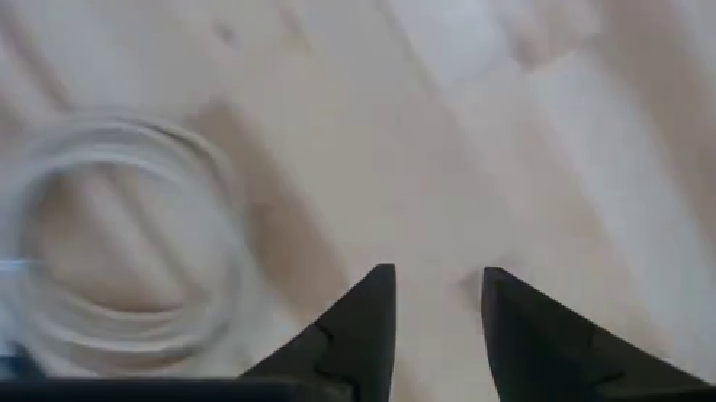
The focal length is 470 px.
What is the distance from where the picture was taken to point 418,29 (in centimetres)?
23.9

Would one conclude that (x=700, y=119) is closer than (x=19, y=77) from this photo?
Yes

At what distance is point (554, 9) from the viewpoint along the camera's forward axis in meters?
0.232

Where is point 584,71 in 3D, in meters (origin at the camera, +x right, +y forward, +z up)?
(0.118, 0.237, 0.068)

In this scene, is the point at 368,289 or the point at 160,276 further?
the point at 160,276

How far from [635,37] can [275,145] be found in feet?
0.644

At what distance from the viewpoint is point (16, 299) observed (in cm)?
27.1

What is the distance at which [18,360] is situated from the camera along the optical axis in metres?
0.288

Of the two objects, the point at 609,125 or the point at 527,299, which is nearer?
the point at 527,299

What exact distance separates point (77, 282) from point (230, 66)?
15.1 cm

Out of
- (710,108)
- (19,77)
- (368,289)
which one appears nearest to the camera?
(368,289)

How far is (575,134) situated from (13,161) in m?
0.301

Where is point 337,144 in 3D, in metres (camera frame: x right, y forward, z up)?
(-0.010, 0.254, 0.030)

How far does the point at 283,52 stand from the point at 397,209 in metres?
0.101

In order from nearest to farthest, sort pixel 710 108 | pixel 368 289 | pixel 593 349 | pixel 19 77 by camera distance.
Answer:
1. pixel 593 349
2. pixel 368 289
3. pixel 710 108
4. pixel 19 77

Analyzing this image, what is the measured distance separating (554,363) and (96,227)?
0.268 metres

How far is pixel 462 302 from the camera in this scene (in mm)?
265

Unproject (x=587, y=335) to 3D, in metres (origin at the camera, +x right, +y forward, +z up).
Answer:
(0.035, 0.068, -0.021)

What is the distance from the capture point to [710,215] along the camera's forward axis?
244mm

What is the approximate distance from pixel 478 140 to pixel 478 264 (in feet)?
0.228

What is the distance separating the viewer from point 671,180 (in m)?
0.243

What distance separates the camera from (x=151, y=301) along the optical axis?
279 mm

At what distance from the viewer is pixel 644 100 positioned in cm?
23.7
